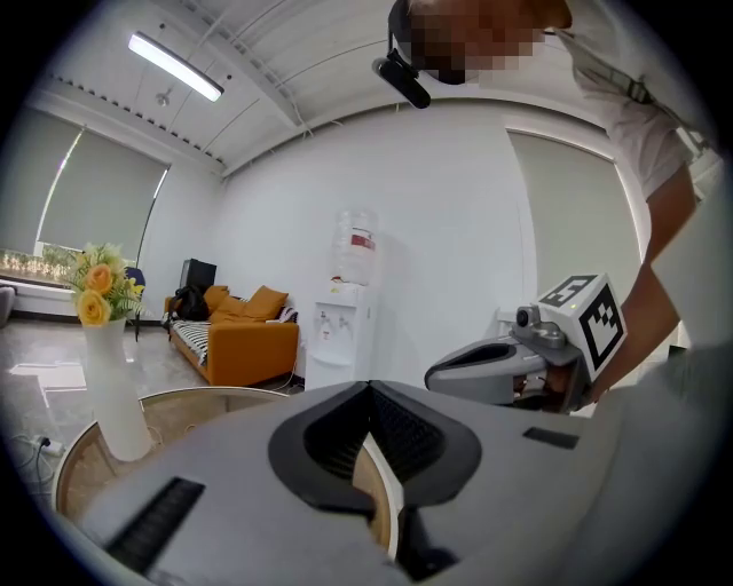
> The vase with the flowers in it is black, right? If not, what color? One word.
White
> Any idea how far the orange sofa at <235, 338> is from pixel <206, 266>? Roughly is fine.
201 centimetres
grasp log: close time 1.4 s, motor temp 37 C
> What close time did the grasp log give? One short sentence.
The close time was 1.4 s.
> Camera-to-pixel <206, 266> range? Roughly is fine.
197 centimetres
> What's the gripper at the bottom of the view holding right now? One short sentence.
It isn't holding anything; its jaws are empty.
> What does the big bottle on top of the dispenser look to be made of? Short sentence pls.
It looks like clear plastic.
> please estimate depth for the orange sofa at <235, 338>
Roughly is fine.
86 centimetres
